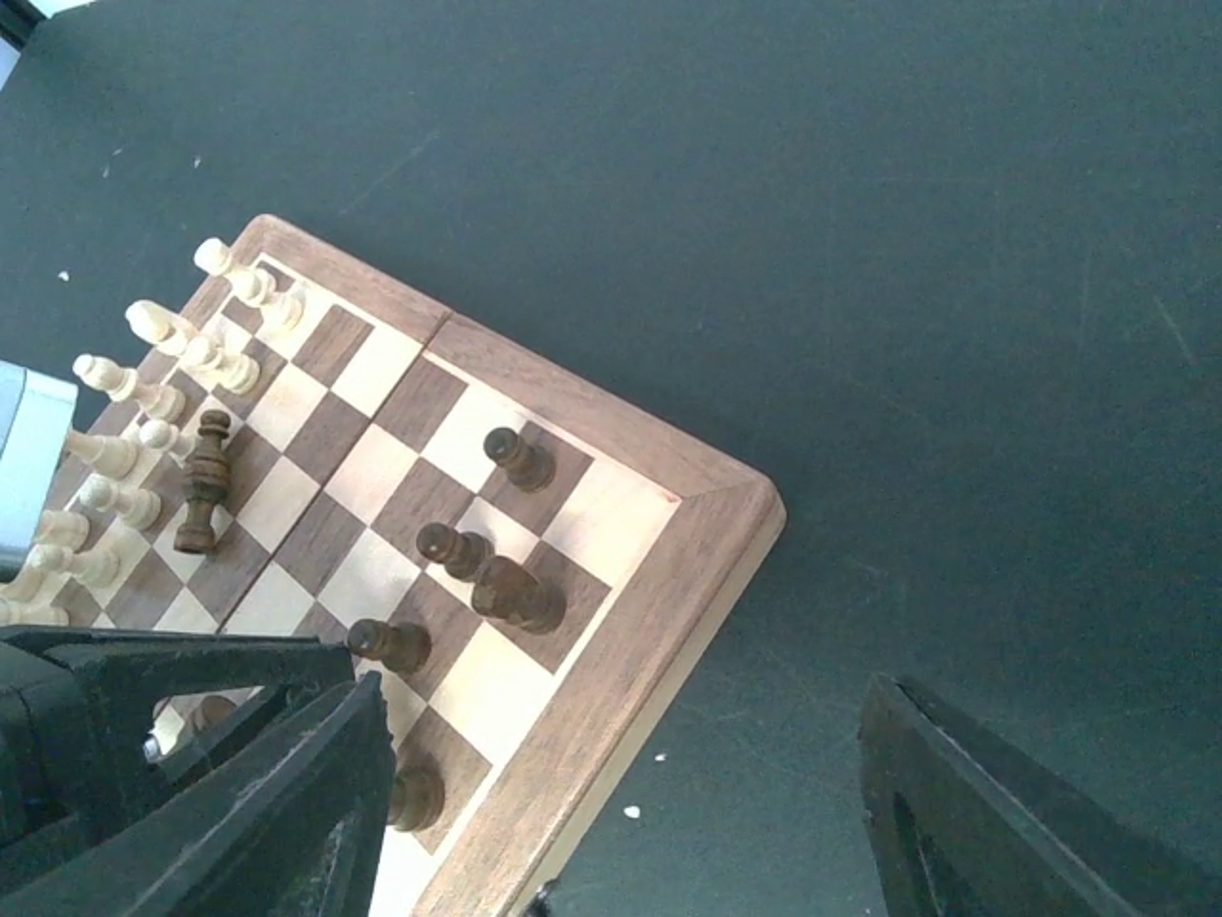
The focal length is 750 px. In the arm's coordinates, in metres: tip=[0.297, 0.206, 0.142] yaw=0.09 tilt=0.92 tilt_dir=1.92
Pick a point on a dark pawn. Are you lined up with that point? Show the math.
Dark pawn: pixel (527, 463)
Spot straight below the gripper: (778, 760)
Offset right in the image ≈ -0.063 m
Offset up in the image ≈ 0.085 m
Image right, in the arm's axes = (cos(yaw), sin(yaw)) = (cos(0.09), sin(0.09)) = (0.996, 0.090)
Image up, in the arm's axes = (-sin(yaw), cos(yaw)) = (-0.090, 0.996)
Move = offset right * image right + offset up * image up = -0.063 * (0.996, 0.090) + 0.085 * (-0.090, 0.996) = (-0.070, 0.079) m
New position = tip + move = (0.297, 0.206) + (-0.070, 0.079) = (0.227, 0.285) m
Length of the move = sqrt((-0.070)^2 + 0.079^2) = 0.106 m
Lined up (within 0.02 m)? 0.106 >= 0.02, so no
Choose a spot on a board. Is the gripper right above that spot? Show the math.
Board: pixel (371, 409)
Spot straight below the gripper: (778, 760)
Offset right in the image ≈ -0.135 m
Offset up in the image ≈ 0.124 m
Image right, in the arm's axes = (cos(yaw), sin(yaw)) = (cos(0.09), sin(0.09)) = (0.996, 0.090)
Image up, in the arm's axes = (-sin(yaw), cos(yaw)) = (-0.090, 0.996)
Move = offset right * image right + offset up * image up = -0.135 * (0.996, 0.090) + 0.124 * (-0.090, 0.996) = (-0.146, 0.111) m
New position = tip + move = (0.297, 0.206) + (-0.146, 0.111) = (0.151, 0.317) m
Length of the move = sqrt((-0.146)^2 + 0.111^2) = 0.183 m
Lined up (within 0.02 m)? 0.183 >= 0.02, so no
